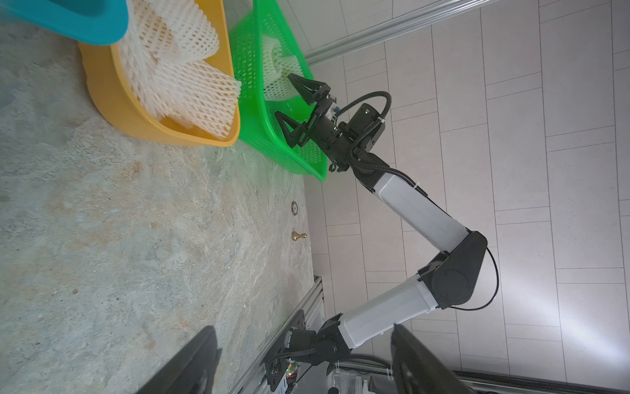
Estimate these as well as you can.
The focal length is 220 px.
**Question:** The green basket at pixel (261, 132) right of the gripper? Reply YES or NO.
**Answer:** NO

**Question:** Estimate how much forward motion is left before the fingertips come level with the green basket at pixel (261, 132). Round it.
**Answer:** The green basket at pixel (261, 132) is 32 centimeters ahead.

